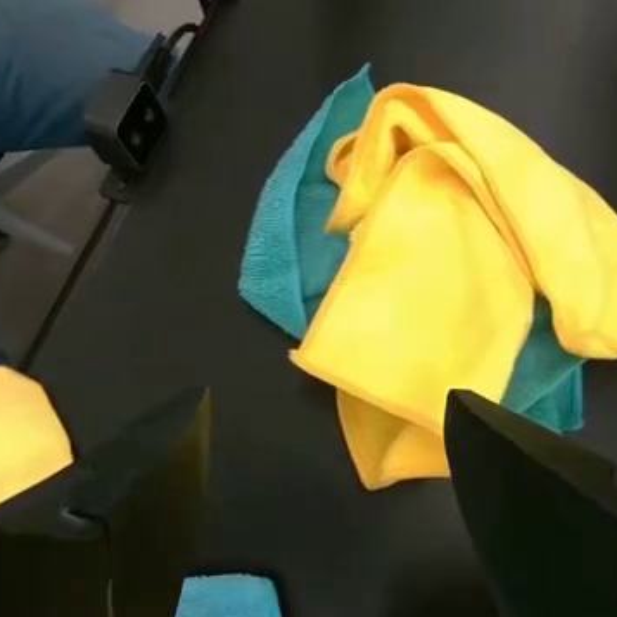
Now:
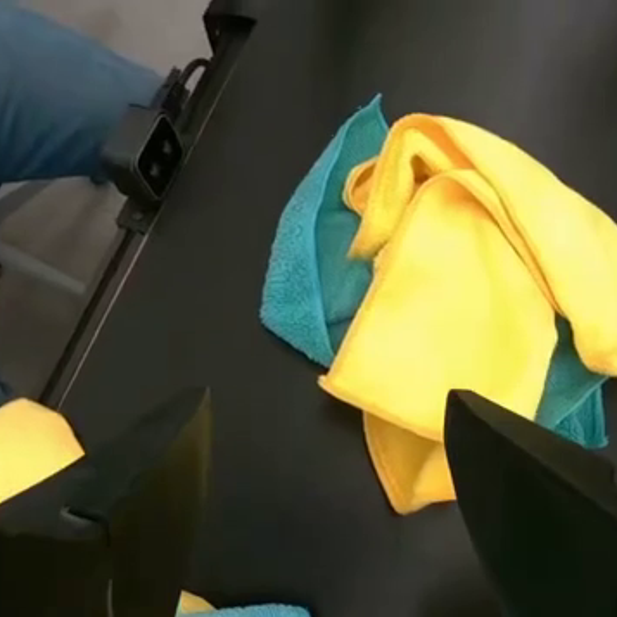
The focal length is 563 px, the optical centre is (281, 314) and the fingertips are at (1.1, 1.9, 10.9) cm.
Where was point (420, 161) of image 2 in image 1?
[402, 132]
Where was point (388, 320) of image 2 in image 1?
[361, 295]
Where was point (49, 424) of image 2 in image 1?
[27, 392]
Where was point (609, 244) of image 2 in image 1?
[594, 222]
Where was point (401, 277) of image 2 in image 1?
[377, 251]
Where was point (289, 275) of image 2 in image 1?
[267, 248]
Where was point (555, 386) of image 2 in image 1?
[530, 367]
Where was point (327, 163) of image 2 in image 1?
[311, 134]
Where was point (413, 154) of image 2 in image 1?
[395, 125]
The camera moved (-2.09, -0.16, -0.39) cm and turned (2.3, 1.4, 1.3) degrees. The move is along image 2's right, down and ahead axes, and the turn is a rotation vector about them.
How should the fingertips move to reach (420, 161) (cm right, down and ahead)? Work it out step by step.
Match in image 1: (402, 132)
Lens distortion: small
Without the rotation = (402, 132) rotated by (-2.3, -1.4, -1.3) degrees = (382, 155)
Disparity in x = 382 − 420 = -38 px
Pixels from centre = 382 − 281 = 101 px
Depth = (focal length × move right − pixels from centre × move ahead) / disparity = (563 × (-2.09) − 101 × (-0.39)) / (-38) = (-1176.67 − (-39.39)) / (-38) = -1137.28 / (-38) = 29.9 cm
Right of the camera = (x − centre x) × depth / focal length = (420 − 281) × 29.9 / 563 = 7.4 cm
Down from the camera = (y − centre y) × depth / focal length = (161 − 314) × 29.9 / 563 = -8.1 cm
From the fingertips = (right, down, depth) − fingertips = (7.4, -8.1, 29.9) − (1.1, 1.9, 10.9) = (6.3, -10.0, 19.0) cm
If I closed now, would that point be between the fingertips? no
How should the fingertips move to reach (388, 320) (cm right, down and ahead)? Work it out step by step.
Match in image 1: (361, 295)
Lens distortion: small
Without the rotation = (361, 295) rotated by (-2.3, -1.4, -1.3) degrees = (347, 316)
Disparity in x = 347 − 388 = -41 px
Pixels from centre = 347 − 281 = 66 px
Depth = (focal length × move right − pixels from centre × move ahead) / disparity = (563 × (-2.09) − 66 × (-0.39)) / (-41) = (-1176.67 − (-25.74)) / (-41) = -1150.93 / (-41) = 28.1 cm
Right of the camera = (x − centre x) × depth / focal length = (388 − 281) × 28.1 / 563 = 5.3 cm
Down from the camera = (y − centre y) × depth / focal length = (320 − 314) × 28.1 / 563 = 0.3 cm
From the fingertips = (right, down, depth) − fingertips = (5.3, 0.3, 28.1) − (1.1, 1.9, 10.9) = (4.2, -1.6, 17.2) cm
If I closed now, would that point be between the fingertips? no
